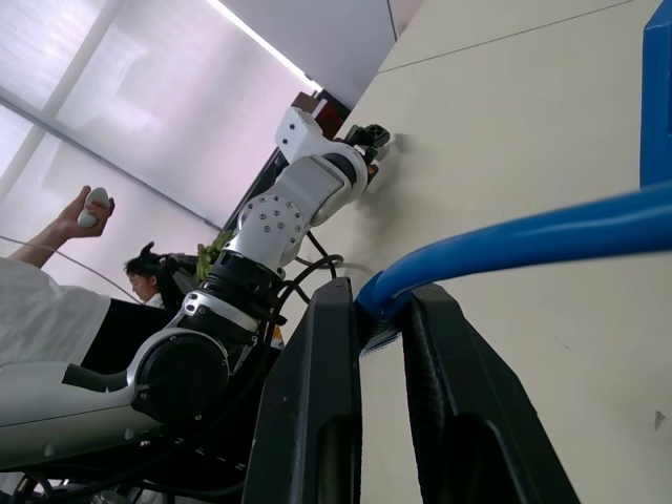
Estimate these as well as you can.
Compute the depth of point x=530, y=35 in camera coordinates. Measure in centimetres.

37.6 centimetres.

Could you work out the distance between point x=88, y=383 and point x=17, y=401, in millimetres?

41 millimetres.

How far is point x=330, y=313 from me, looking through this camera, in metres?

0.074 metres.

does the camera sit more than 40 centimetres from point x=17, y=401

No.

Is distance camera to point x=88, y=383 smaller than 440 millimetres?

Yes.

